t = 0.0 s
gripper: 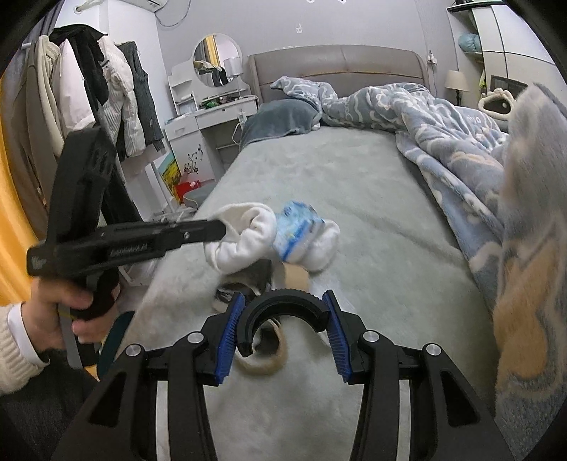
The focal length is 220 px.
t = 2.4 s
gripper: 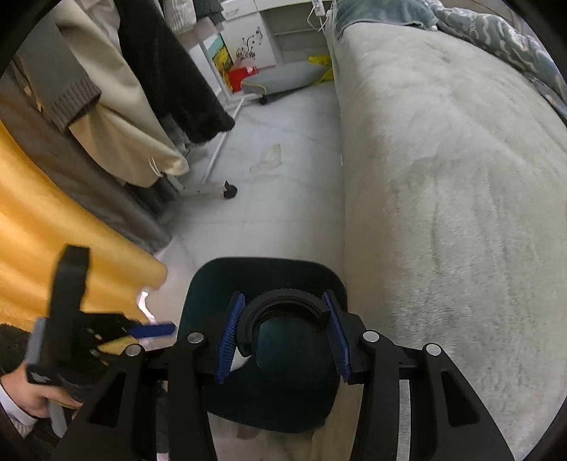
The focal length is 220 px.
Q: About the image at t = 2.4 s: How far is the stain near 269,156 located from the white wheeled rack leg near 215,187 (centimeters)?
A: 24.0
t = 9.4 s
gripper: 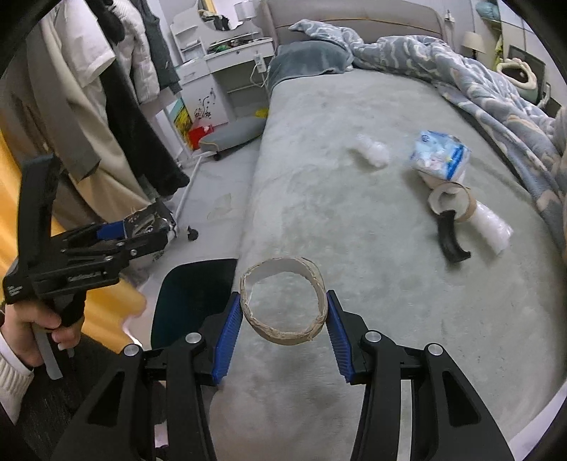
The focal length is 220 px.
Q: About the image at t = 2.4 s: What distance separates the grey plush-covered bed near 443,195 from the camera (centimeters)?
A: 10.7
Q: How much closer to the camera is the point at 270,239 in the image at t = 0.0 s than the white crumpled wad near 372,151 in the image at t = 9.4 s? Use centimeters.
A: 6.6
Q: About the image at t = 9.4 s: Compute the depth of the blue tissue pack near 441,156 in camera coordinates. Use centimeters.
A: 18.5
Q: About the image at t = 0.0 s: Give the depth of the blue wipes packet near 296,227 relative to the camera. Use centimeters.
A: 21.9
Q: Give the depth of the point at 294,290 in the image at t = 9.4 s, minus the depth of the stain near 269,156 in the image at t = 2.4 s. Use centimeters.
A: -60.0
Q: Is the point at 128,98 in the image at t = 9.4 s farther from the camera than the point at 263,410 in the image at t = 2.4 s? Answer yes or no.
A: Yes
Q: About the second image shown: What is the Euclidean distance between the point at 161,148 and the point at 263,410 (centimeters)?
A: 50.1
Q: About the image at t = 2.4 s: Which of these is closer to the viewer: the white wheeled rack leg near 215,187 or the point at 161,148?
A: point at 161,148
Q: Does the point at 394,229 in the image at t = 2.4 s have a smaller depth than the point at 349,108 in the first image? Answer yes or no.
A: Yes
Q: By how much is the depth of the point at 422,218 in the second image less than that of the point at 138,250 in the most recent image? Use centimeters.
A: 3.5
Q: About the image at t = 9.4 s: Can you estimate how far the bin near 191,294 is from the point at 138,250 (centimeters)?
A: 28.9
